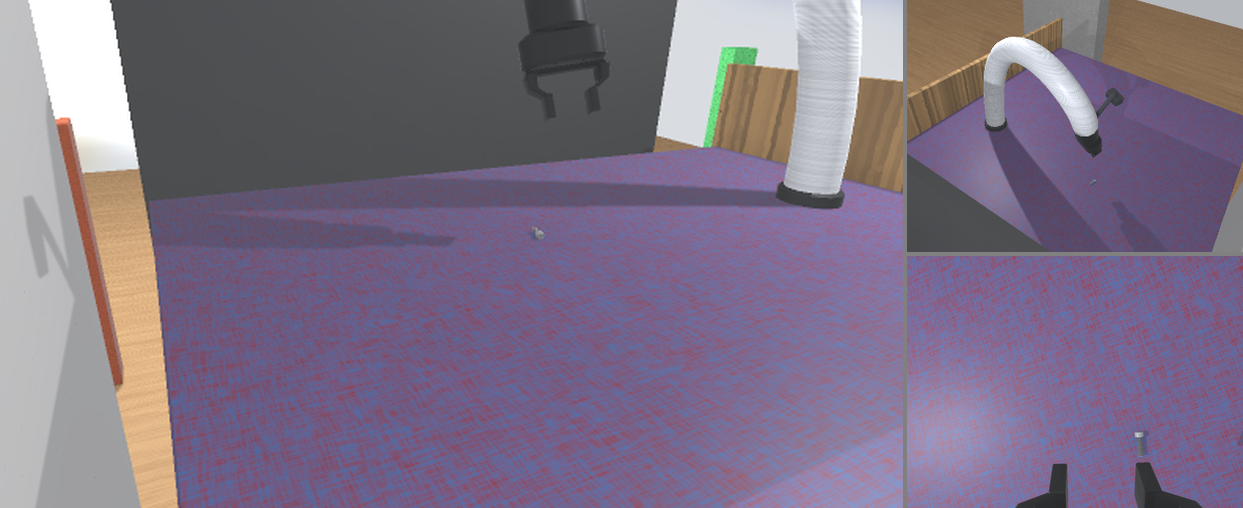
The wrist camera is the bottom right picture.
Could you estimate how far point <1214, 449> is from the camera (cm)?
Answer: Approx. 30.6 centimetres.
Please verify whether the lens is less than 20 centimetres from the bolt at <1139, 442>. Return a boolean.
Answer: False
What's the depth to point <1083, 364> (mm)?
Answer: Approx. 337 millimetres.
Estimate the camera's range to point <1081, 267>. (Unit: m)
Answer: Approx. 0.345 metres.
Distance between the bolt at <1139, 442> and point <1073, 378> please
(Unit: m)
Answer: Approx. 0.104 metres.
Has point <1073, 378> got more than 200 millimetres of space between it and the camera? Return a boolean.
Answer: True
